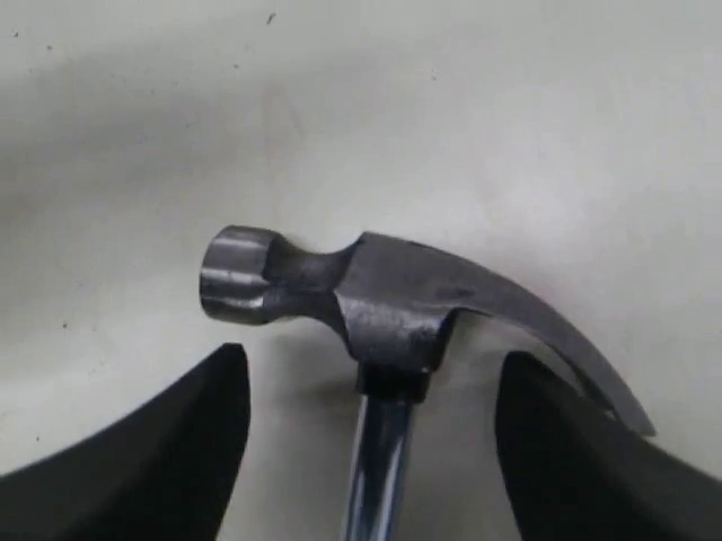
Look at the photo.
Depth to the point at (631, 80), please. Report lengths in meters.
0.142 m
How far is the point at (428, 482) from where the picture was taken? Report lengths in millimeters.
138 mm
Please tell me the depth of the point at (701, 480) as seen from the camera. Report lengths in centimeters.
7.1 cm
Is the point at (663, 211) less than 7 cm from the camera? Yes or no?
no
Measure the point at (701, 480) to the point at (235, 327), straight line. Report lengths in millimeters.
108 mm
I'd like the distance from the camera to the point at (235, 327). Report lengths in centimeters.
14.7 cm
